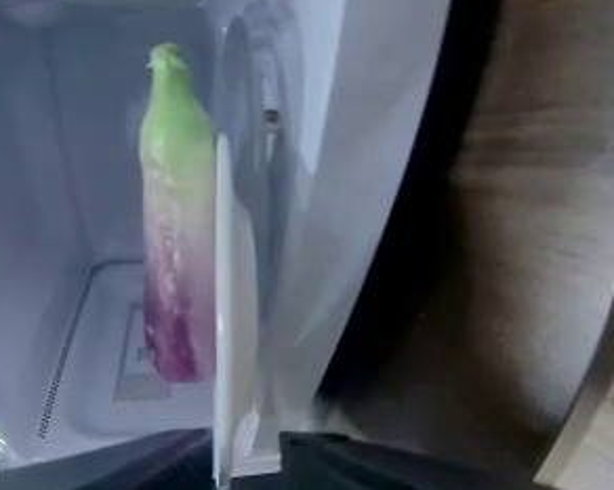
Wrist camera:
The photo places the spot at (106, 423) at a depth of 20 cm.
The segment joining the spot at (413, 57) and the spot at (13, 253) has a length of 30 cm.
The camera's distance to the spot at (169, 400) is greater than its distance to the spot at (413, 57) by 17 cm.
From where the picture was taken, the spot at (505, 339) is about 8 cm away.
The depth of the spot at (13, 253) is 19 cm.
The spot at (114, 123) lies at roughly 28 cm from the camera.
